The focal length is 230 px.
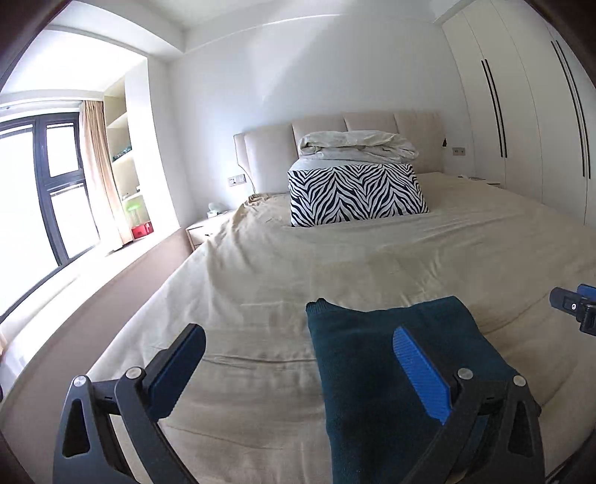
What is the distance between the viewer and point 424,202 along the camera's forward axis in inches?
34.34

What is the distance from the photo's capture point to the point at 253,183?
2020mm

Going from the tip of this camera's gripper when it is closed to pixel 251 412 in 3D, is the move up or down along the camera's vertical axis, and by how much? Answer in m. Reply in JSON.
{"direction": "down", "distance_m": 0.154}

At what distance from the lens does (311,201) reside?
936 mm

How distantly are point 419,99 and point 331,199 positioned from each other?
1821 mm

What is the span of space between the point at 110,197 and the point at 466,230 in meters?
2.83

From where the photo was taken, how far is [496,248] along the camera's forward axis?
1.451 ft

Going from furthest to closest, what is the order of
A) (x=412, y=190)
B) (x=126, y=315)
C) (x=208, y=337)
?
(x=126, y=315)
(x=412, y=190)
(x=208, y=337)

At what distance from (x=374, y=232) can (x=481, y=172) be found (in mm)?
2146

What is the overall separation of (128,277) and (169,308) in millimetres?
1025

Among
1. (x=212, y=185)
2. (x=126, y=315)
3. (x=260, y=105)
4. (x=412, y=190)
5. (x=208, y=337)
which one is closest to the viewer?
(x=208, y=337)

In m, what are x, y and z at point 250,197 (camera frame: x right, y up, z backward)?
(-0.411, 0.532, -1.904)

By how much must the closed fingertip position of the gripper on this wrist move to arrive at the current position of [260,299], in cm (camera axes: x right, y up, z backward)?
(-8.0, -5.0, -33.9)

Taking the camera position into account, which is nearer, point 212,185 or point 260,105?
point 260,105

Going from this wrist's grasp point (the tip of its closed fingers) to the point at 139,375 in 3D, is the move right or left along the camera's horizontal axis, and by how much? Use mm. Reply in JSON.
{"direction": "left", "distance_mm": 62}

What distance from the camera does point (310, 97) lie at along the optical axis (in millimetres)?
1733

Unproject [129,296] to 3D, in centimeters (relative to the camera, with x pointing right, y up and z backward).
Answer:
(-106.6, -23.6, -114.6)

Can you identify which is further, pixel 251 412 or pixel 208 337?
pixel 208 337

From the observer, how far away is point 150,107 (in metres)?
1.47

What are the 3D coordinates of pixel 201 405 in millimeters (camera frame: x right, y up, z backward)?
(-131, -197, -245)

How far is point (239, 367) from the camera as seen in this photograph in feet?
1.01

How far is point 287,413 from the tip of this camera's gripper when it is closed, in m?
0.18

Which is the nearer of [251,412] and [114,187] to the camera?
[251,412]

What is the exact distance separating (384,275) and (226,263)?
47.0 centimetres

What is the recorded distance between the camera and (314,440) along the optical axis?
0.19 metres

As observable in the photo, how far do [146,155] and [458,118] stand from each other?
3.15 metres

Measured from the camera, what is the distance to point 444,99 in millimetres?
1571
